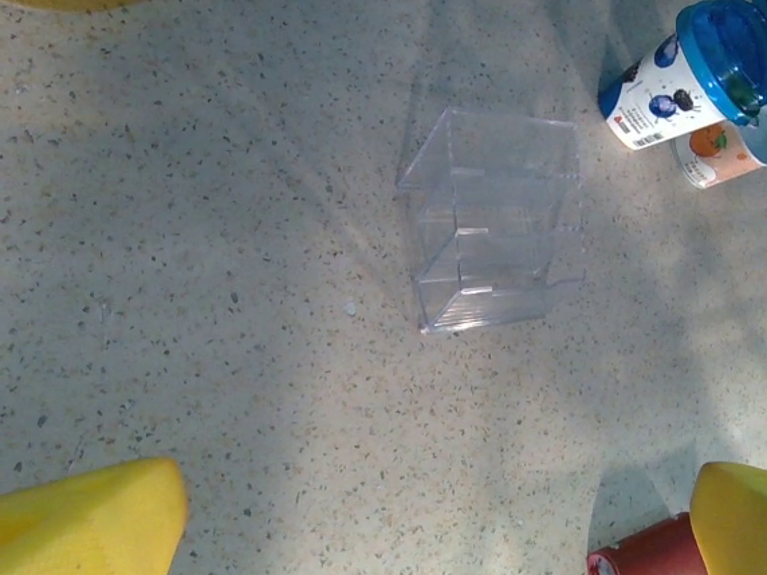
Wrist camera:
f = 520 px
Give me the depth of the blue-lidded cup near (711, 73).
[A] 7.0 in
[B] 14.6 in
[B] 14.6 in
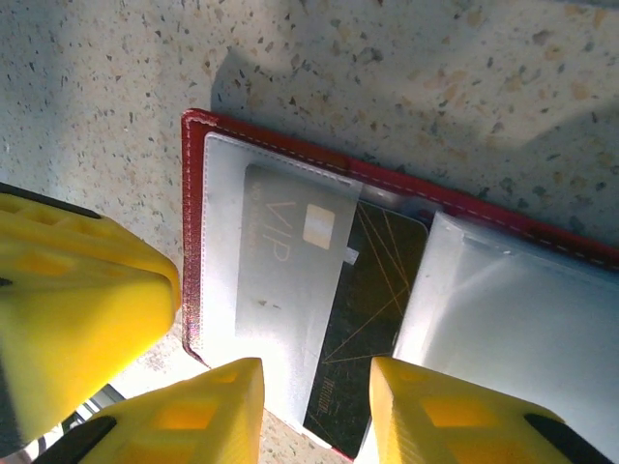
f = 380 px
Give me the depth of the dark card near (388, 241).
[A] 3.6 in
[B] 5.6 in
[A] 3.6 in
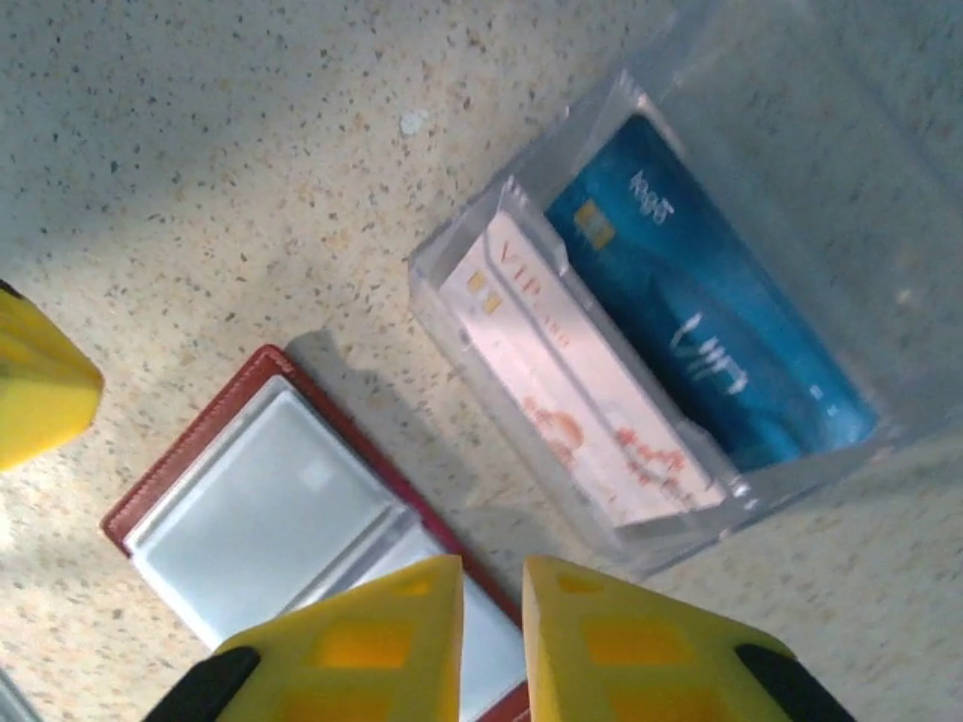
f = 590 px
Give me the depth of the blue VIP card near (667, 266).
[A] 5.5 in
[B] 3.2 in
[A] 5.5 in
